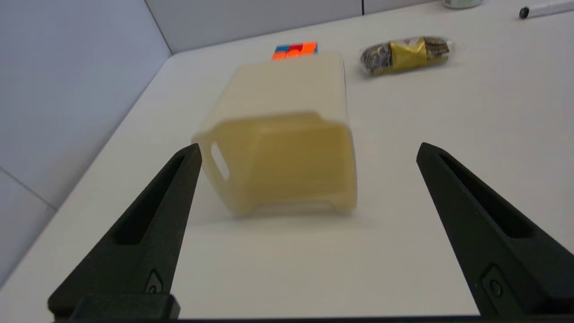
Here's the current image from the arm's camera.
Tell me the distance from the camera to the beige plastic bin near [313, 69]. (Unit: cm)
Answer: 24.7 centimetres.
